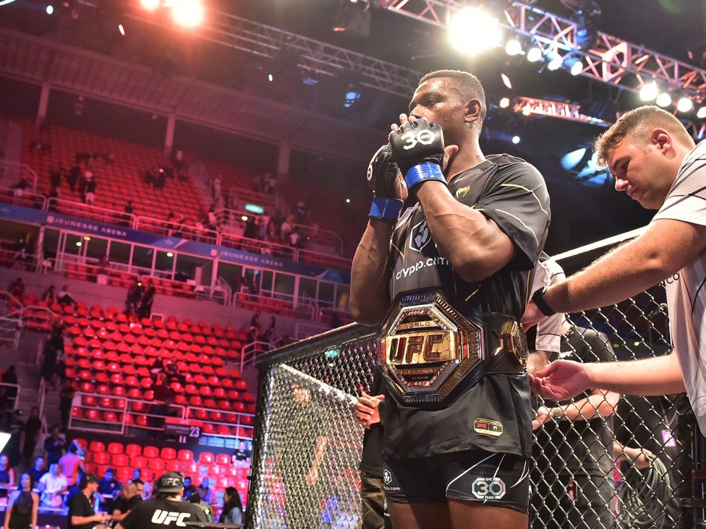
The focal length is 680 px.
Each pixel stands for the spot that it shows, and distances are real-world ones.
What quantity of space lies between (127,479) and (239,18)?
9669mm

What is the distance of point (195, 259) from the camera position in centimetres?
2034

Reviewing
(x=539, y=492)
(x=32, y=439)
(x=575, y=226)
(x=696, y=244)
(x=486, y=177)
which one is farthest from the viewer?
(x=575, y=226)

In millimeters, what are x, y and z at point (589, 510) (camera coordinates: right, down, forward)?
(834, 870, 2392)

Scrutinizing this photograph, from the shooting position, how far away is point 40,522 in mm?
10277

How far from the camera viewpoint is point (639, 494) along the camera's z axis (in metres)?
2.51

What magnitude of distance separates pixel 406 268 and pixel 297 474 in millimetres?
2115

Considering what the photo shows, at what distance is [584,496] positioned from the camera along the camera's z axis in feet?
7.33

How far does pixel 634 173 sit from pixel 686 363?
0.46m

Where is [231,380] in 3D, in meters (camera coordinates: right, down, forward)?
(-2.73, 2.62, 15.47)

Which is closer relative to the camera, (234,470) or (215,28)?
(234,470)

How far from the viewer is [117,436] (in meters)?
13.0

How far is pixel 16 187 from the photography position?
1742cm

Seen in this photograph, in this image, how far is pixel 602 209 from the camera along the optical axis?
16842mm

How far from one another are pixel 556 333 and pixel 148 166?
66.6 feet

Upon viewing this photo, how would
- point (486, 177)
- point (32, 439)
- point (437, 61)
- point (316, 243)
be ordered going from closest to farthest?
1. point (486, 177)
2. point (32, 439)
3. point (437, 61)
4. point (316, 243)

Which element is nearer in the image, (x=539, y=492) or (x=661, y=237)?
(x=661, y=237)

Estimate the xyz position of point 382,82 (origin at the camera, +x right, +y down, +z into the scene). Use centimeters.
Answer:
(77, -477, 1788)

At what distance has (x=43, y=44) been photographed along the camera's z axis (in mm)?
18200

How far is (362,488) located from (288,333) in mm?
15159

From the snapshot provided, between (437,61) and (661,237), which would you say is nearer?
(661,237)

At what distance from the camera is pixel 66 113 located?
832 inches

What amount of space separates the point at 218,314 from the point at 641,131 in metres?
16.6
